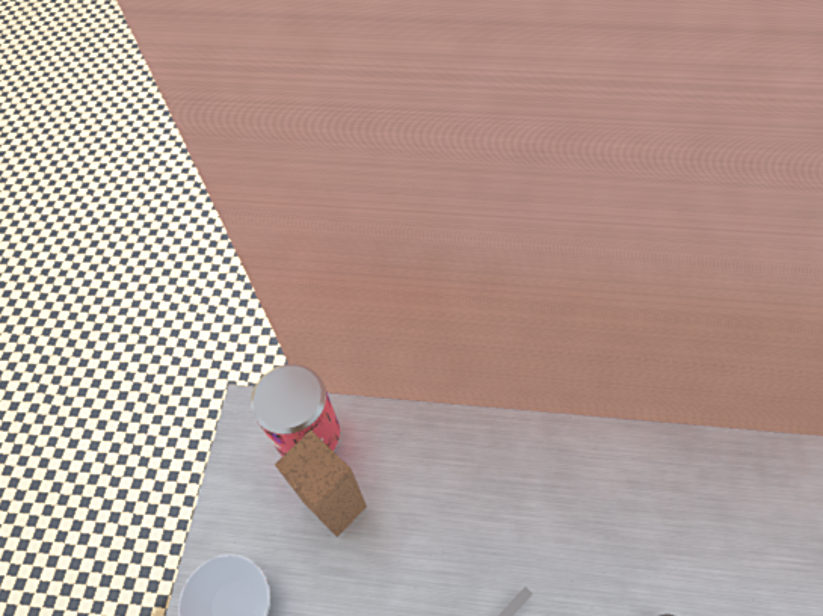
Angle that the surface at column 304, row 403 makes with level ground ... 0°
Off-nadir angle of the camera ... 31°
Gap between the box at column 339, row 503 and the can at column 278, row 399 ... 2 centimeters
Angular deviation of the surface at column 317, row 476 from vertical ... 90°
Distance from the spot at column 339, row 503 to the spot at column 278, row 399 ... 12 centimeters
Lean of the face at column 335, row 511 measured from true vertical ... 0°
